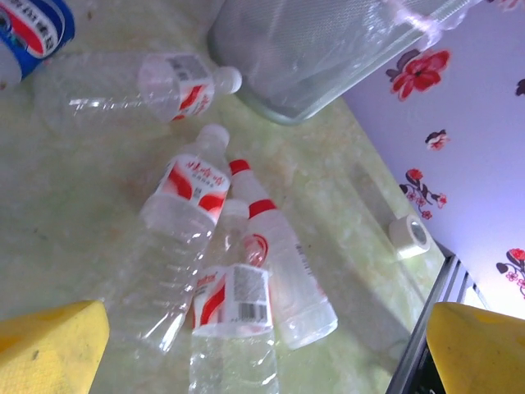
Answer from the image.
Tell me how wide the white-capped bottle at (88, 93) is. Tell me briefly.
The estimated width of the white-capped bottle at (88, 93) is 2.7 inches.
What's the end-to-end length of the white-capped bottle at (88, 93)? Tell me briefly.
The real-world length of the white-capped bottle at (88, 93) comes to approximately 8.8 inches.
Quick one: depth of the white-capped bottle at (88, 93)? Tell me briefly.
The estimated depth of the white-capped bottle at (88, 93) from the camera is 10.9 inches.
